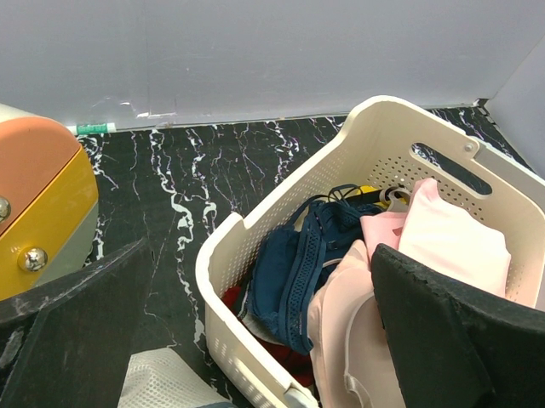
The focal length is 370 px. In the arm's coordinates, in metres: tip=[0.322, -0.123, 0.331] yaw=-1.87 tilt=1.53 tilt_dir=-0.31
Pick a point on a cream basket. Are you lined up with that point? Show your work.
Cream basket: pixel (387, 110)
Where the gripper would land if lowered straight down: (211, 392)
Offset right in the image ≈ 0.185 m
Offset up in the image ≈ 0.308 m
Image right, in the arm's axes = (cos(yaw), sin(yaw)) = (cos(-1.87), sin(-1.87)) = (-0.295, -0.956)
Image up, in the arm's axes = (-sin(yaw), cos(yaw)) = (0.956, -0.295)
Move = offset right × image right + offset up × image up = 0.185 × (-0.295, -0.956) + 0.308 × (0.956, -0.295) = (0.240, -0.268) m
New position = tip + move = (0.322, -0.123) + (0.240, -0.268) = (0.562, -0.391) m
Distance to move = √(0.240² + (-0.268)²) = 0.360 m
Lined up (within 0.02 m)? 0.360 ≥ 0.02, so no
